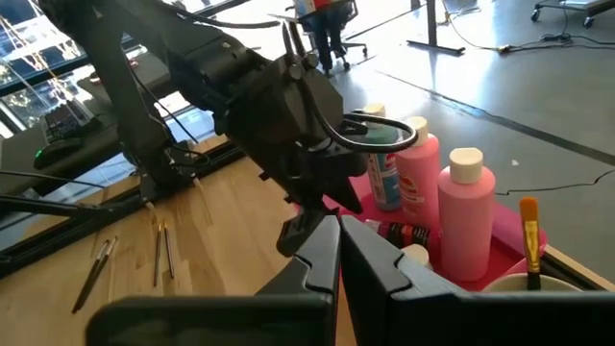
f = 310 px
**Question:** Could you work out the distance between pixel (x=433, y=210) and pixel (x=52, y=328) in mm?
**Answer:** ~581 mm

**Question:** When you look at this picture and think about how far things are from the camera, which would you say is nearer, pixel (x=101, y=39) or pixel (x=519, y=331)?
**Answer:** Pixel (x=519, y=331)

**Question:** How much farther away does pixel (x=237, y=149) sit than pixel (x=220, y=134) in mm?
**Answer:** ~387 mm

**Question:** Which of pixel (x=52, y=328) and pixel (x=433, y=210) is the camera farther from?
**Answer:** Pixel (x=52, y=328)

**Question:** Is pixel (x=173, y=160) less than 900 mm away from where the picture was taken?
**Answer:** Yep

